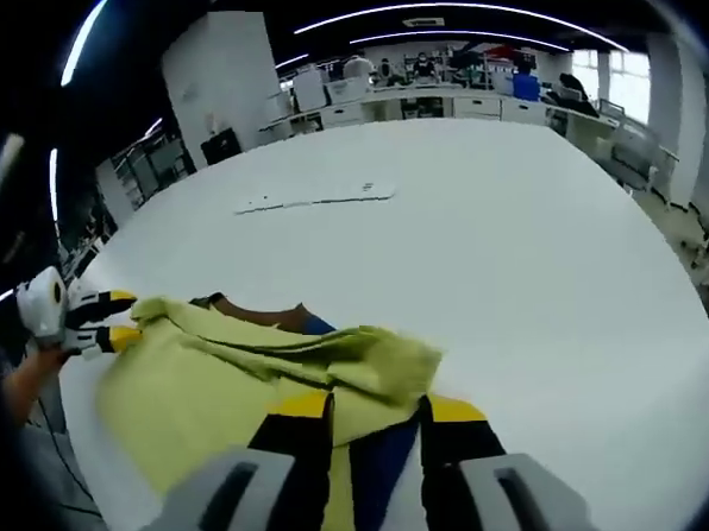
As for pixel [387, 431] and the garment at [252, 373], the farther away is the garment at [252, 373].
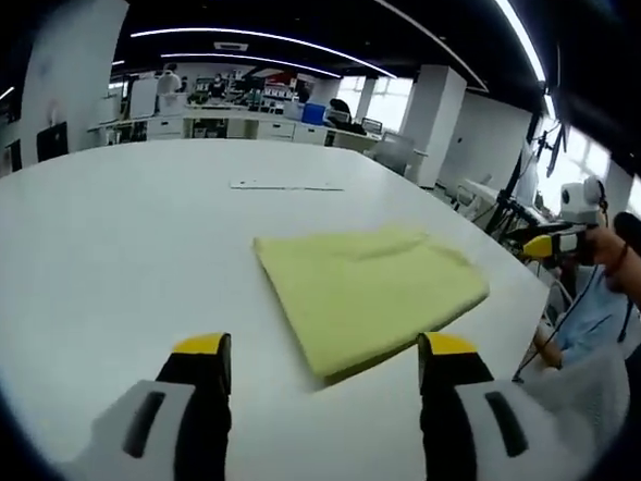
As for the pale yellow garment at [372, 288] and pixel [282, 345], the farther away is the pale yellow garment at [372, 288].
